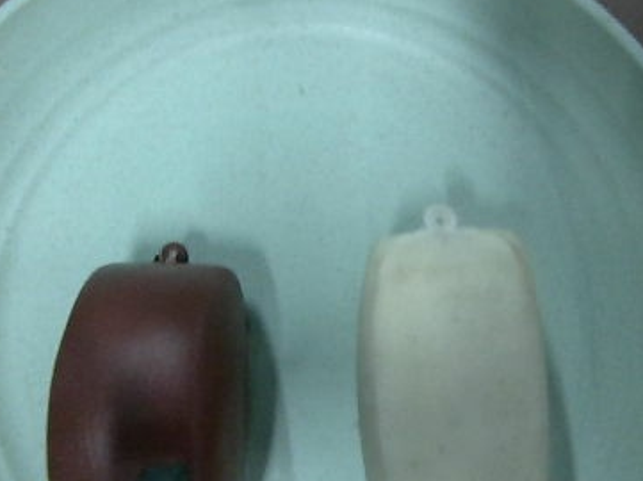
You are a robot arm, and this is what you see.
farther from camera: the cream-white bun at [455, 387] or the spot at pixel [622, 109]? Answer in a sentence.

Checking the cream-white bun at [455, 387] against the spot at pixel [622, 109], the farther from the camera turns out to be the spot at pixel [622, 109].

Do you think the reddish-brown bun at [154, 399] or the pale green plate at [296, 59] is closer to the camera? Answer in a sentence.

For the reddish-brown bun at [154, 399] versus the pale green plate at [296, 59], closer to the camera is the reddish-brown bun.

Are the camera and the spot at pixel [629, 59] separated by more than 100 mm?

yes

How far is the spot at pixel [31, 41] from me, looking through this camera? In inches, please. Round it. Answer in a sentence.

Measured from the camera, the spot at pixel [31, 41] is 8 in away.

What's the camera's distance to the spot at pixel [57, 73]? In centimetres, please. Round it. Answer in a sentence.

The spot at pixel [57, 73] lies at roughly 20 cm from the camera.

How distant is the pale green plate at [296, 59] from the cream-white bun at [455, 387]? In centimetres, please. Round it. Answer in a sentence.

A straight line from the cream-white bun at [455, 387] to the pale green plate at [296, 59] would be 9 cm long.

